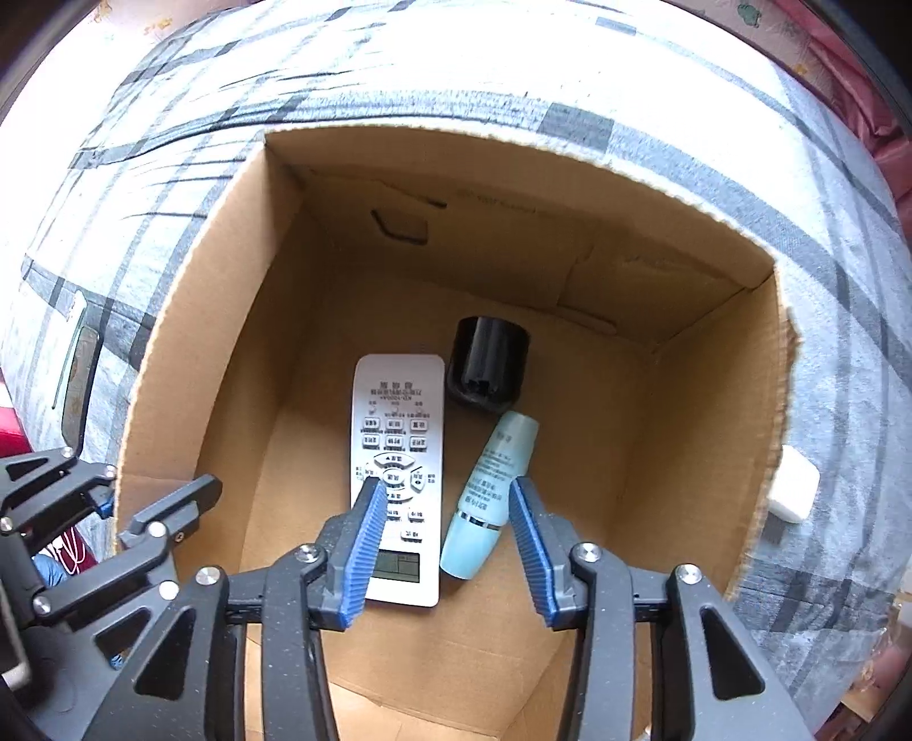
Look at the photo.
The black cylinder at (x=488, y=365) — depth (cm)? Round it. The black cylinder at (x=488, y=365) sits about 16 cm away.
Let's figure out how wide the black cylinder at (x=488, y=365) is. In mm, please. Close to 37 mm.
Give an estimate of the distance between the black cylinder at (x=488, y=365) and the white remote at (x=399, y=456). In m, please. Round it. They're about 0.06 m apart.
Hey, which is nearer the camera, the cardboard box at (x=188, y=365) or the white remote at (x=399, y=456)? Closer: the cardboard box
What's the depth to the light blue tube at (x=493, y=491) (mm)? The camera is 161 mm from the light blue tube at (x=493, y=491).
